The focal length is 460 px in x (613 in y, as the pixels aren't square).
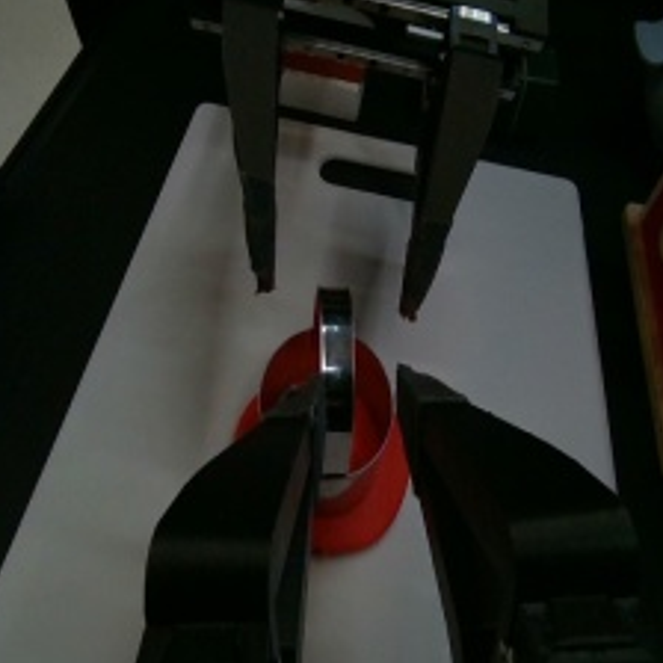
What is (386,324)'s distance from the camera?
0.884ft

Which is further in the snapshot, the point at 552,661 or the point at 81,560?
the point at 81,560

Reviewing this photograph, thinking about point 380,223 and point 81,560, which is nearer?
point 81,560

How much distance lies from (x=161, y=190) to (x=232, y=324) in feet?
0.331

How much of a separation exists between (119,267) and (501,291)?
0.233 metres

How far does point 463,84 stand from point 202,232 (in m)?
0.185

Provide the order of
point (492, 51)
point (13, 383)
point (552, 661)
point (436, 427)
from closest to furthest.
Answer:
1. point (552, 661)
2. point (436, 427)
3. point (492, 51)
4. point (13, 383)

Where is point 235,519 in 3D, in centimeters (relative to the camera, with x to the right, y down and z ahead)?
(-1.6, 2.3, 7.5)

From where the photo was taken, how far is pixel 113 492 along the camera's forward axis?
0.217 meters

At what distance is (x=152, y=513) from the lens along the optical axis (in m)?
0.213

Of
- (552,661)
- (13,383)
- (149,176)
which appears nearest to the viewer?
(552,661)

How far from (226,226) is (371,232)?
94 millimetres

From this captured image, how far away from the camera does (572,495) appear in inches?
2.94

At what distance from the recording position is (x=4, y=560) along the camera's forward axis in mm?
201

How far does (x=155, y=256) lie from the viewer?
0.285m

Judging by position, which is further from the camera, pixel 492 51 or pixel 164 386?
pixel 164 386

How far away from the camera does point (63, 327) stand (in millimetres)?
258

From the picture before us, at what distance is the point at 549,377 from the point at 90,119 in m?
0.341

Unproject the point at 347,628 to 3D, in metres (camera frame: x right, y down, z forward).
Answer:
(0.007, 0.095, 0.194)

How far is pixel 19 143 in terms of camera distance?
32.2 centimetres

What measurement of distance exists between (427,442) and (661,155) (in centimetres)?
36.2

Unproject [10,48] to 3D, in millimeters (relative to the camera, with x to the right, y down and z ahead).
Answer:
(-253, -167, 365)

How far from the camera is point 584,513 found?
0.235ft
